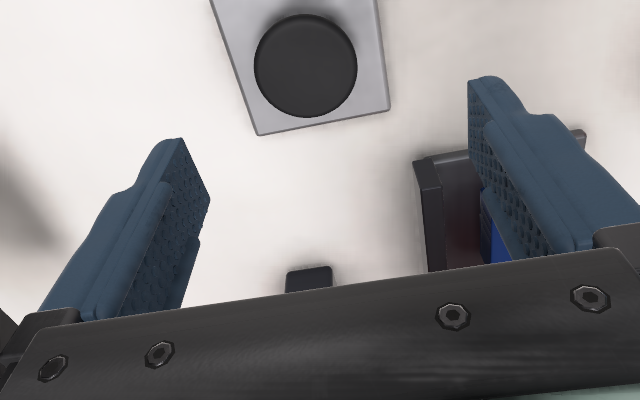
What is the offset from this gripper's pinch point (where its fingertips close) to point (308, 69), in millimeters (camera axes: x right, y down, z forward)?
(-10, -67, 138)

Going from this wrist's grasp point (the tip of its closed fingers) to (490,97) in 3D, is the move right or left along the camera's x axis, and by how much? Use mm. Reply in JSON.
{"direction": "right", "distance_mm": 46}

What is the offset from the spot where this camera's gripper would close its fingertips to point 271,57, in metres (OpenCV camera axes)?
(-0.034, -0.074, 0.134)

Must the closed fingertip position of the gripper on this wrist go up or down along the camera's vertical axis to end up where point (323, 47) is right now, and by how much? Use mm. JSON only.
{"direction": "up", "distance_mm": 79}

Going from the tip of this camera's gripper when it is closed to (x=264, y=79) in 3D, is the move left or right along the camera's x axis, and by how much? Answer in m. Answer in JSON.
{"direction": "left", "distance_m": 0.040}

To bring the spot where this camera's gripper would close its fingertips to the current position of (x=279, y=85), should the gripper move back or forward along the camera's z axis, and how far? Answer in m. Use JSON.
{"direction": "forward", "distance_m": 0.145}

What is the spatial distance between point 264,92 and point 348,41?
66 millimetres

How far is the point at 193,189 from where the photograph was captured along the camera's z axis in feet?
0.498

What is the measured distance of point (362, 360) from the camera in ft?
0.190

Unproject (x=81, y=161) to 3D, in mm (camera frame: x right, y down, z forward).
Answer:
(-205, -33, 378)

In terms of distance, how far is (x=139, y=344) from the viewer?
0.068m

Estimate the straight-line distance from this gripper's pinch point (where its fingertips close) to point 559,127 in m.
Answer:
0.072

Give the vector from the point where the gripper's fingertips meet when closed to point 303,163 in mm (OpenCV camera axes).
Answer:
(-17, -12, 226)

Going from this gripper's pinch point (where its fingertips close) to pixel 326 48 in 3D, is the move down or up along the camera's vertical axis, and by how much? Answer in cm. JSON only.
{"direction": "up", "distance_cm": 7.8}

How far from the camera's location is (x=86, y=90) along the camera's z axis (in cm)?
33.8

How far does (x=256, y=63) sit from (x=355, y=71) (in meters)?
0.066

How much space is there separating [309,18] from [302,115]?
0.216 ft

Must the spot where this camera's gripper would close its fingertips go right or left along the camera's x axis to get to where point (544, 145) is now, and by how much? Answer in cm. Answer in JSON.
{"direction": "right", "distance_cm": 4.9}

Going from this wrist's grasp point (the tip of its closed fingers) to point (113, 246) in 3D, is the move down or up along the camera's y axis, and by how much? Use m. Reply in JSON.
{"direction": "down", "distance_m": 0.031}

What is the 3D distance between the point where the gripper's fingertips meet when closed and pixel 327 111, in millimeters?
163
